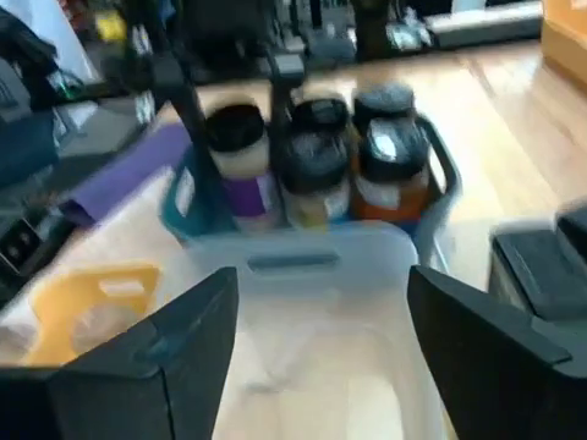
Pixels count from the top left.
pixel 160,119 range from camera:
61.7 cm
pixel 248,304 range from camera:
28.4 cm
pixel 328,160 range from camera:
24.5 cm
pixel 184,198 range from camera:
30.7 cm
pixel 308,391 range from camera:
24.5 cm
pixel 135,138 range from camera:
58.3 cm
